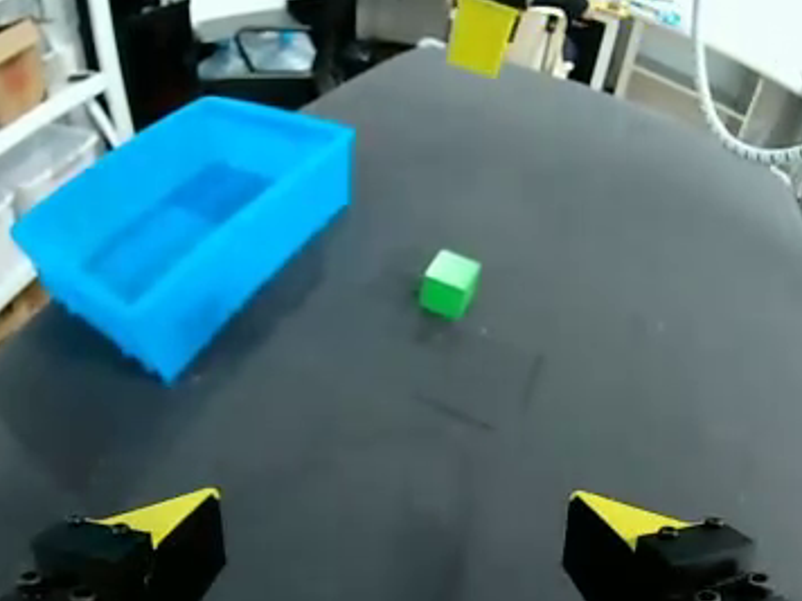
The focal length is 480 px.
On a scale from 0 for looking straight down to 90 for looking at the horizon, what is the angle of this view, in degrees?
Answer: 44
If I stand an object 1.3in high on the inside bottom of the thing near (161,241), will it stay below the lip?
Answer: Yes
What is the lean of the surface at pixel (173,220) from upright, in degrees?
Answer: 87
